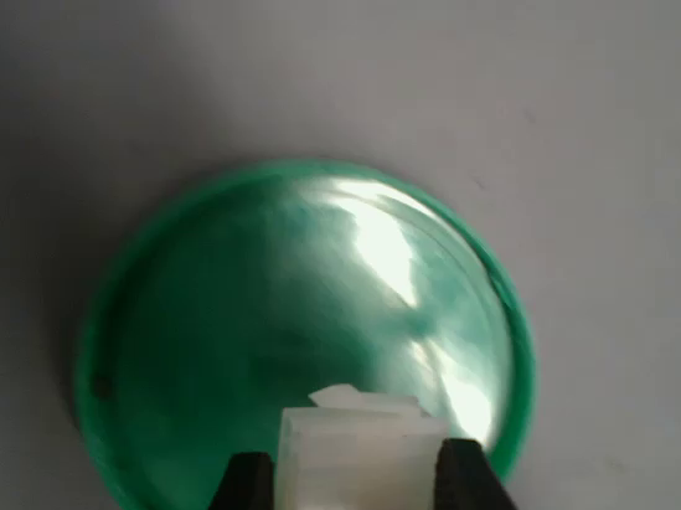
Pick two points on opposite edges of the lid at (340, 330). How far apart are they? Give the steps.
Actual span ≈ 8.8 cm
Endpoints: (75, 392), (513, 291)
Span in pixels = √((513 - 75)² + (392 - 291)²) = 449 px
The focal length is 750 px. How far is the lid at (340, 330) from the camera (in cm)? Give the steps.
Depth = focal length · actual span / span in pixels = 750 · 8.8 / 449 = 14.7 cm
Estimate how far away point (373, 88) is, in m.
0.14
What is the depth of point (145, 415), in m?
0.15
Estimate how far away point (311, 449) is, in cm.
11.2
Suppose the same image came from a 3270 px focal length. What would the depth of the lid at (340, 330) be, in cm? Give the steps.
Depth = focal length · actual span / span in pixels = 3270 · 8.8 / 449 = 64.1 cm
